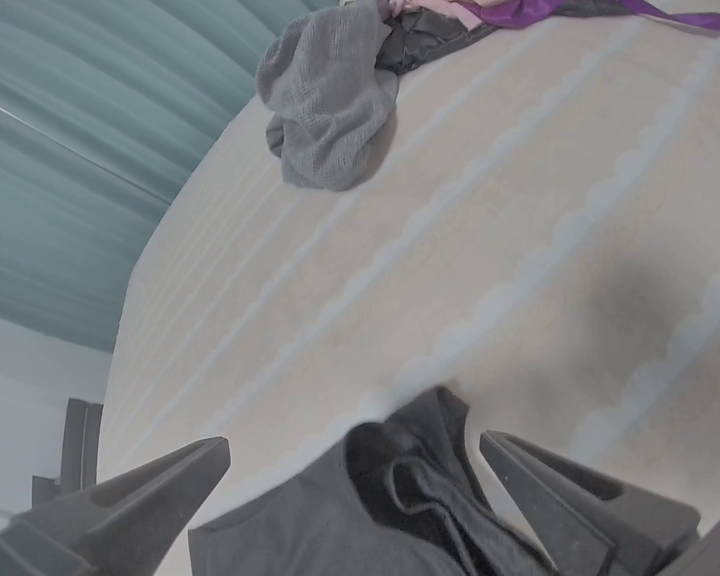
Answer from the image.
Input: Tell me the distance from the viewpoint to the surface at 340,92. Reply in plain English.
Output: From the lens, the surface at 340,92 is about 21.6 centimetres away.
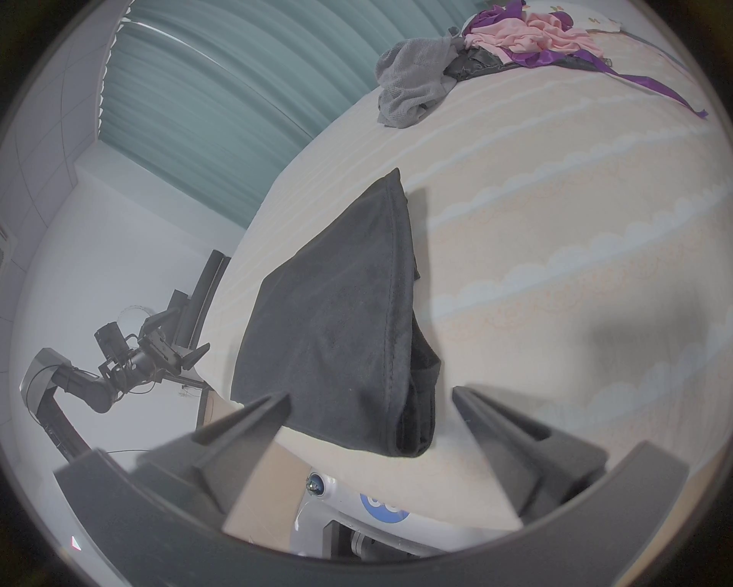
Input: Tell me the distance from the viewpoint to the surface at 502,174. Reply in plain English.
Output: From the lens, the surface at 502,174 is about 12.8 centimetres away.
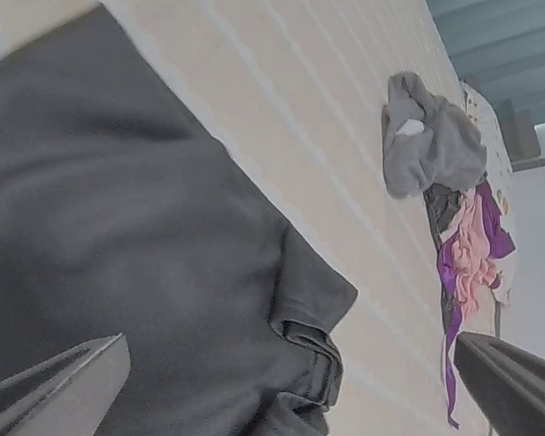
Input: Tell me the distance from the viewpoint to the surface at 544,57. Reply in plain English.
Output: From the lens, the surface at 544,57 is about 124.3 centimetres away.
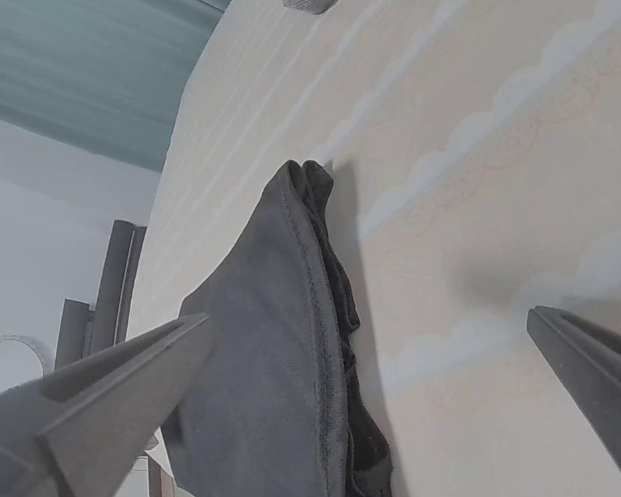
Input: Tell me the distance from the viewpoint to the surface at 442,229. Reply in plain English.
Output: From the lens, the surface at 442,229 is about 14.2 centimetres away.
